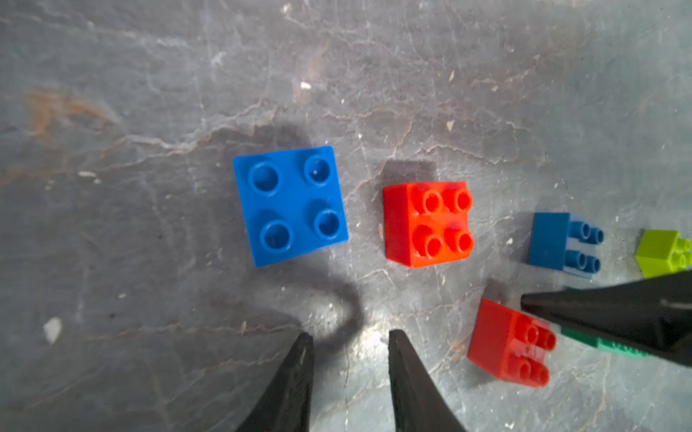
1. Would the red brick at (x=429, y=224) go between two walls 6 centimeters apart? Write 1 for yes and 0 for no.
1
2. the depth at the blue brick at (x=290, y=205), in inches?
Close to 2.9 inches.
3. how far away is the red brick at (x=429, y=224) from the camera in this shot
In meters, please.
Close to 0.097 meters.
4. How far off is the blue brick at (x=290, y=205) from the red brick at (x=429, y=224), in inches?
About 2.2 inches apart.
